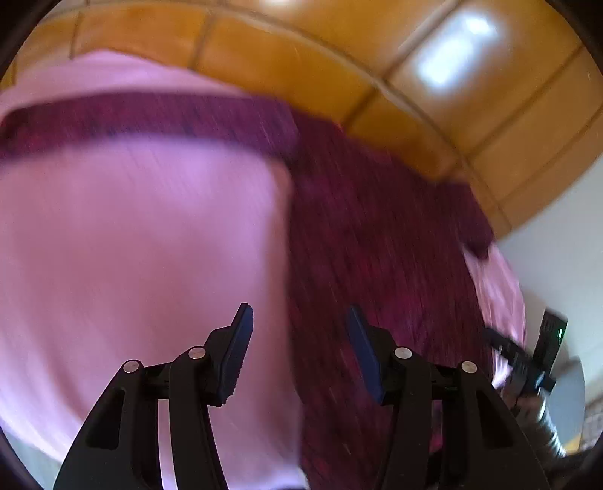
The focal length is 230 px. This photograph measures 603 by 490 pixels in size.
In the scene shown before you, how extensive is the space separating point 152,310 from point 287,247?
12.8cm

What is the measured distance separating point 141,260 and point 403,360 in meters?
0.17

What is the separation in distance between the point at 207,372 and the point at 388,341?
72 mm

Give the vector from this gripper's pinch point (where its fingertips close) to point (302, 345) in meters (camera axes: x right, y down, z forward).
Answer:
(0.000, 0.038, 0.037)

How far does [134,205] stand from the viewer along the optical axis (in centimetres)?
15.1

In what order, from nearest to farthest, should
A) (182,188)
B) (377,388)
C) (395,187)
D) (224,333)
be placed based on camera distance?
(377,388) < (224,333) < (182,188) < (395,187)

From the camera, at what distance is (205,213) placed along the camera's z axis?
0.18 m

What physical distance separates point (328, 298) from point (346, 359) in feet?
0.18

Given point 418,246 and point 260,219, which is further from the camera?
point 418,246

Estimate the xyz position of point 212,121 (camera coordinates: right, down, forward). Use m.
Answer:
(-0.106, -0.151, 0.231)

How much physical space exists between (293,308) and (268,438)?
0.10m

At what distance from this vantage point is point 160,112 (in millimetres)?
199

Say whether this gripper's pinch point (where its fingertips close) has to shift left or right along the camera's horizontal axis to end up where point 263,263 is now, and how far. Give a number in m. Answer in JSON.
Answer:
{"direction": "left", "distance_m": 0.032}

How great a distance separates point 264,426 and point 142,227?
6.67 inches

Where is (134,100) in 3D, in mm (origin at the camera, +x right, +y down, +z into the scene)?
(-211, -187, 188)

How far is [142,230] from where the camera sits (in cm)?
14.7

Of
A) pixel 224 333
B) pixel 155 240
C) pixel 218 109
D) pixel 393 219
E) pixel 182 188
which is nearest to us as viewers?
pixel 224 333

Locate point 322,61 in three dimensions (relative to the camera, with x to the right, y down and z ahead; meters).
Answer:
(0.045, -0.421, 0.392)

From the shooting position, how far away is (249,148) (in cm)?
25.4

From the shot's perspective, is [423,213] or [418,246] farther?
[423,213]

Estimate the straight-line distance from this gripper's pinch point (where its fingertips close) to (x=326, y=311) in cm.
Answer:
6.2

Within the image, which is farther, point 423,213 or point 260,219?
point 423,213

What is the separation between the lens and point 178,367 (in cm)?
6.5

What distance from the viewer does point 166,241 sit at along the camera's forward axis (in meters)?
0.15

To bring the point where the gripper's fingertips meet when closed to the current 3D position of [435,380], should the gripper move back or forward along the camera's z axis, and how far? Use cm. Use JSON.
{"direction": "back", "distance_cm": 6.6}

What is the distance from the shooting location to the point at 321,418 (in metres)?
0.14

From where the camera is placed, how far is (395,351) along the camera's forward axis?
7.7 cm
